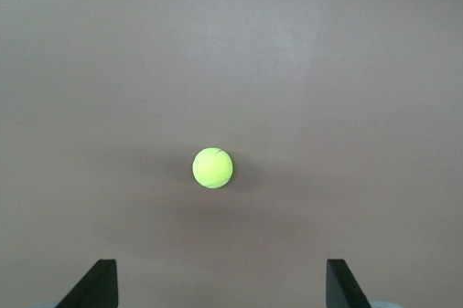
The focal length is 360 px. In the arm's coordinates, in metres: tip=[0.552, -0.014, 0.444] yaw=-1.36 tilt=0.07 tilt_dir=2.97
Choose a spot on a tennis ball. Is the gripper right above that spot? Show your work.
Tennis ball: at (212, 163)
Where the gripper would land: (245, 128)
Offset right in the image ≈ -0.052 m
Offset up in the image ≈ -0.047 m
Image right, in the arm's axes = (cos(yaw), sin(yaw)) = (cos(-1.36), sin(-1.36)) = (0.209, -0.978)
Image up, in the arm's axes = (-sin(yaw), cos(yaw)) = (0.978, 0.209)
Move = offset right * image right + offset up * image up = -0.052 * (0.209, -0.978) + (-0.047) * (0.978, 0.209) = (-0.057, 0.041) m
Target = tip + move = (0.552, -0.014) + (-0.057, 0.041) = (0.495, 0.027) m
Length of the move = sqrt((-0.057)^2 + 0.041^2) = 0.070 m
Lined up (within 0.02 m)? 0.070 >= 0.02, so no
